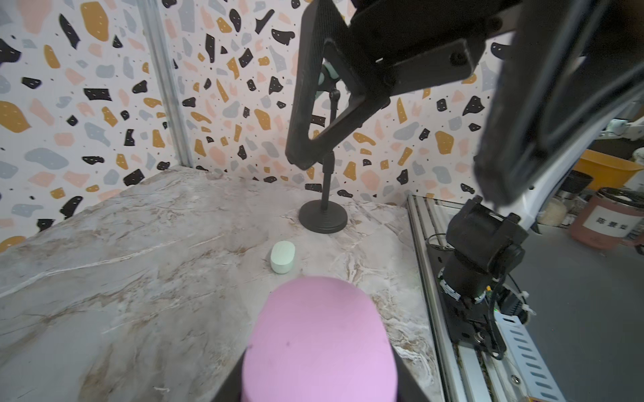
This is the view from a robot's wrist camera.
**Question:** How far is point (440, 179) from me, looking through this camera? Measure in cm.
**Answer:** 63.1 cm.

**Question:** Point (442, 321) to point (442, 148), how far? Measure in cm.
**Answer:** 42.8 cm.

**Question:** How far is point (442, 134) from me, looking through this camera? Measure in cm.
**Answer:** 57.9 cm.

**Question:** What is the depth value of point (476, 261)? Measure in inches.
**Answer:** 12.6 in.

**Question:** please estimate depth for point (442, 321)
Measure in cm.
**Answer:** 33.7 cm.

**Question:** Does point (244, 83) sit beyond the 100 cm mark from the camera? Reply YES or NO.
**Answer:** NO.

